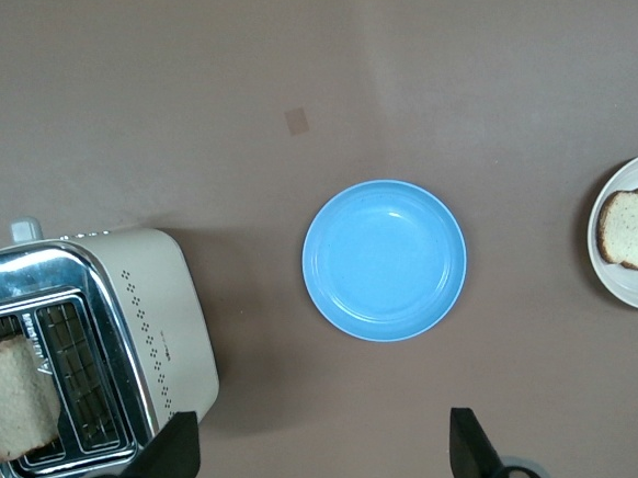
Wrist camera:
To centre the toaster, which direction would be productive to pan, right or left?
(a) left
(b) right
(a) left
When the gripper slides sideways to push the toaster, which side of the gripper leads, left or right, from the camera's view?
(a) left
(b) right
(a) left
